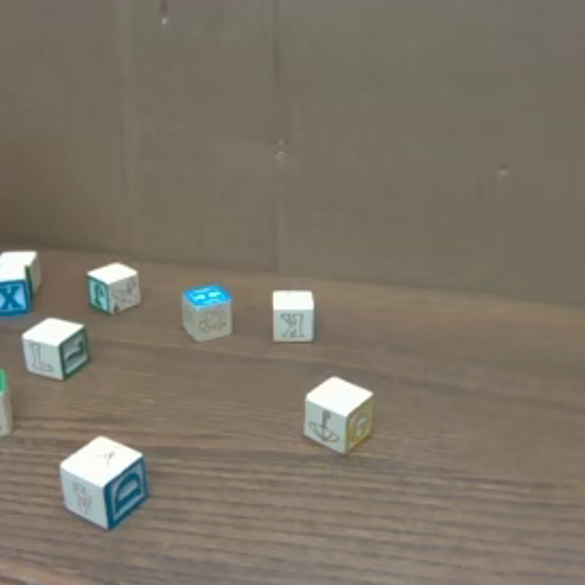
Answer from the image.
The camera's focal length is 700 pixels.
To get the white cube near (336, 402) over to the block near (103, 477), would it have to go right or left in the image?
Left
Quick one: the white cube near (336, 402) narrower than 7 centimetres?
Yep
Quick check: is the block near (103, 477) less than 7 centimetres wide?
Yep
